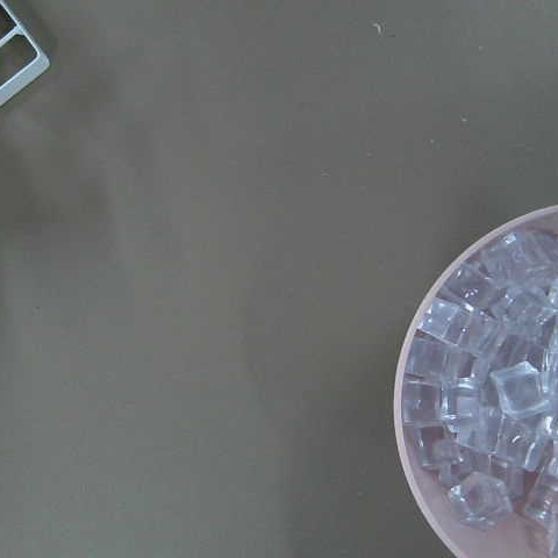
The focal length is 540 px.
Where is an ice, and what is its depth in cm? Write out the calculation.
Pixel: (478, 500)
Opposite edges: (465, 480), (496, 522)
Size in pixels = √((496 - 465)² + (522 - 480)²) = 52 px
Real size ≈ 2.9 cm
Distance = focal length × real size / size in pixels = 540 × 2.9 / 52 = 30.1 cm
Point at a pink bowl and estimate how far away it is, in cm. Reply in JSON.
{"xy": [514, 537], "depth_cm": 29.8}
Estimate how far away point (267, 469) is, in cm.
35.6
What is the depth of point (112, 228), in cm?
36.5
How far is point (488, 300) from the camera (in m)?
0.288
